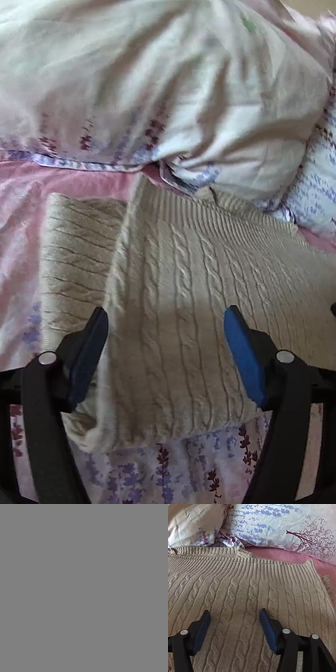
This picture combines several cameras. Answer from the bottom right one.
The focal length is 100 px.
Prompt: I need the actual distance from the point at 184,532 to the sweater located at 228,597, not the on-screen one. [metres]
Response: 0.178 m

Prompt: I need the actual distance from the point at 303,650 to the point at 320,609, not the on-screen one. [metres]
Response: 0.084 m

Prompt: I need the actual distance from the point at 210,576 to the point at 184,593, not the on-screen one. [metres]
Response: 0.050 m

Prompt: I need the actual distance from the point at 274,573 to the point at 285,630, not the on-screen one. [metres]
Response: 0.115 m

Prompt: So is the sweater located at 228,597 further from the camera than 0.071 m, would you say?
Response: yes

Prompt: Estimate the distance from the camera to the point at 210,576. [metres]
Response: 0.158 m

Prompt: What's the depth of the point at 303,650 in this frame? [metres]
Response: 0.064 m

